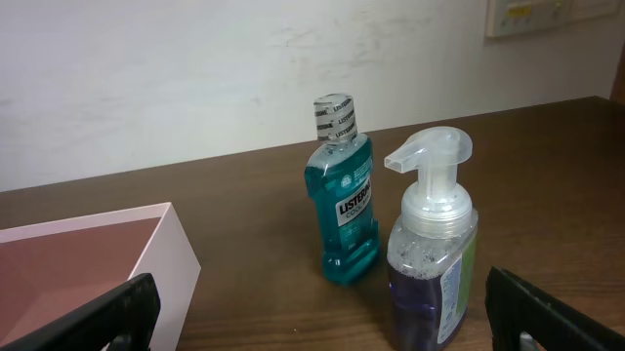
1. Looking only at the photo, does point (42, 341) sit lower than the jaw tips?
yep
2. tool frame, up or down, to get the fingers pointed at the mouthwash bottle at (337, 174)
down
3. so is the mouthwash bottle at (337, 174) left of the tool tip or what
nope
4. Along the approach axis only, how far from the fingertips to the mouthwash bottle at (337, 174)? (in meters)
0.157 m
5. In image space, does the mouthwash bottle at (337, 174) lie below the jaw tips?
nope
